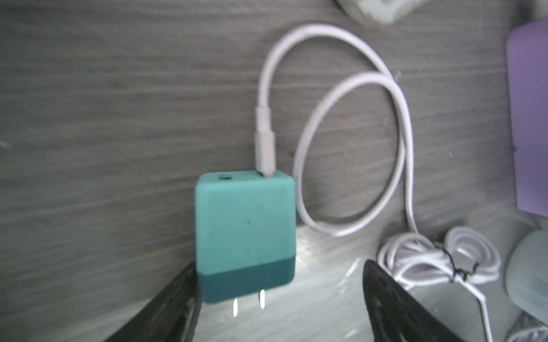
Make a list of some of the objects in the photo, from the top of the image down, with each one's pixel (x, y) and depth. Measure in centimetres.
white cable: [263, 88]; 9.0 cm
white plastic object: [265, 150]; 8.2 cm
teal charger: [245, 223]; 7.1 cm

